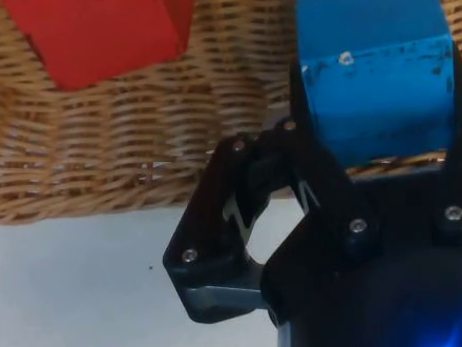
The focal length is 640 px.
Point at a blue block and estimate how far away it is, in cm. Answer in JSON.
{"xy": [354, 87], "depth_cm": 18.9}
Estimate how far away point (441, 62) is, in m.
0.184
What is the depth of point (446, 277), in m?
0.115
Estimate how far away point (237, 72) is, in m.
0.293
